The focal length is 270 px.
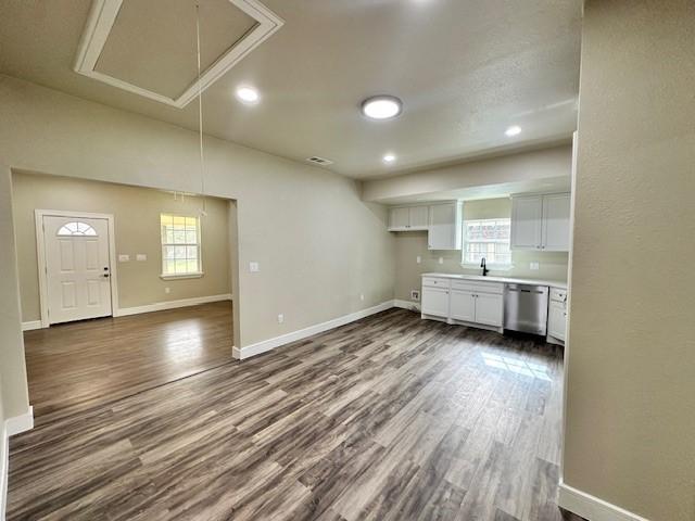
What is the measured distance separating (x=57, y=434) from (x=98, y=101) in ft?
9.34

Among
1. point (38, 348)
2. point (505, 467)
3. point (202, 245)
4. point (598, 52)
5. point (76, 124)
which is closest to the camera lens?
point (598, 52)

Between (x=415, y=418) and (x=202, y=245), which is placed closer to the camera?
(x=415, y=418)

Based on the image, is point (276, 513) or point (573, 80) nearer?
point (276, 513)

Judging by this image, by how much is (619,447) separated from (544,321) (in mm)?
3275

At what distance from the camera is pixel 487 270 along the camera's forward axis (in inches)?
204

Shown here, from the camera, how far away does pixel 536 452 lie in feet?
6.66

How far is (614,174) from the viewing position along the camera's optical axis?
1.38 meters

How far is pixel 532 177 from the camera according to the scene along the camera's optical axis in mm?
3580

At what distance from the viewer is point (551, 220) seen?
4215mm

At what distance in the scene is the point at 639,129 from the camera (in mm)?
1321

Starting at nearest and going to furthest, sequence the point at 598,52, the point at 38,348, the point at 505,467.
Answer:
the point at 598,52
the point at 505,467
the point at 38,348

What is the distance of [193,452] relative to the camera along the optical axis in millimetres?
2014

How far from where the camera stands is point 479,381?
3.04 m

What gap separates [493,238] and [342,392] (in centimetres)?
406

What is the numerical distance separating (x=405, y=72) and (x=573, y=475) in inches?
109

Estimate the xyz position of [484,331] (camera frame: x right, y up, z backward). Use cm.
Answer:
(239, -124, -473)

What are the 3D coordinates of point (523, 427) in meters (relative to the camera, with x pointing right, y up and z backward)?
(1.49, -1.41, -2.30)

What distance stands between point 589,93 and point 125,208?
7.39 meters

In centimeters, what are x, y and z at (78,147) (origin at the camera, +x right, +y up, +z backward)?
(-236, 100, -239)

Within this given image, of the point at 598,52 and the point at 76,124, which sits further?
the point at 76,124

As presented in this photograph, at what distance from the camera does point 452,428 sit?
2.29 m

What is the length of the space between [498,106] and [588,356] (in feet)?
7.09
